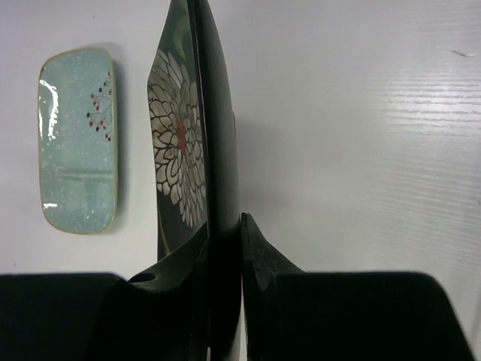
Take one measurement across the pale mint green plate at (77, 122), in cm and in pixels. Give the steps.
Actual size ~ 21.6 cm
Edges: (75, 50), (80, 233)
Size in the image = sqrt((80 - 75)**2 + (233 - 50)**2) = 183 px
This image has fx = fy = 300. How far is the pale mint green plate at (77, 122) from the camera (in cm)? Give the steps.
Distance from the camera = focal length * actual size / size in the image = 300 * 21.6 / 183 = 35.4 cm
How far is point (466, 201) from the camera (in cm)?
21.2
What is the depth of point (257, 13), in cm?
27.4
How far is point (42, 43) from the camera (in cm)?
40.2
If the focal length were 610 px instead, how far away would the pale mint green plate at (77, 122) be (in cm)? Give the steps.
Distance from the camera = focal length * actual size / size in the image = 610 * 21.6 / 183 = 72.0 cm
